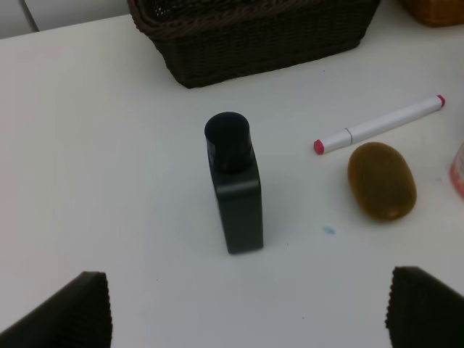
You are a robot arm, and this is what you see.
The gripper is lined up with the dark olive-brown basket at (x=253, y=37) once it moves 1 inch right and 1 inch up.
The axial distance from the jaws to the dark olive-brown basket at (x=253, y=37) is 16 inches.
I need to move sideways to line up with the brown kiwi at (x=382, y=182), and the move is 5 inches right.
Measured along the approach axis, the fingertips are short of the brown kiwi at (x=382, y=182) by 10 inches.
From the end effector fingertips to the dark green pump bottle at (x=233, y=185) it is 8 inches.
